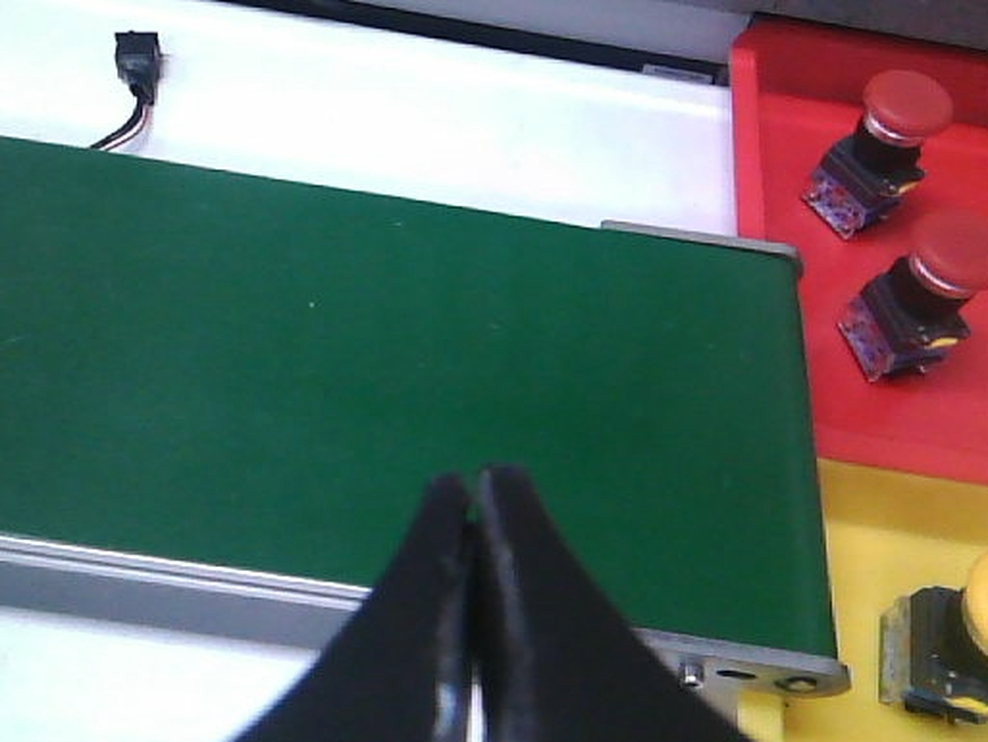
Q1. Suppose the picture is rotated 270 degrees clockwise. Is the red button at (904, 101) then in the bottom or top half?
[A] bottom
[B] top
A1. [B]

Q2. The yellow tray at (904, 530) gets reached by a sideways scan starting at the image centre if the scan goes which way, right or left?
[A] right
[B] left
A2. [A]

